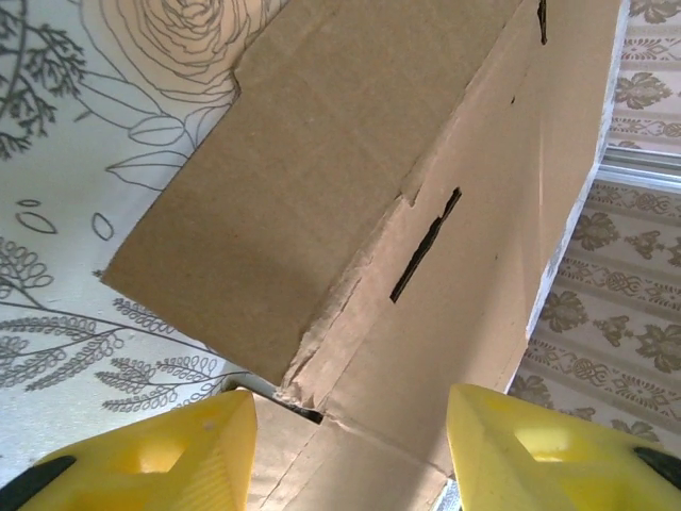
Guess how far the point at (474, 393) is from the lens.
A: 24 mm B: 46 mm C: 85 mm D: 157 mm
C
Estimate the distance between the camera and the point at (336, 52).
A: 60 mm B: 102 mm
B
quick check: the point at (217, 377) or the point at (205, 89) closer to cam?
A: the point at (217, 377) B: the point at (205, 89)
B
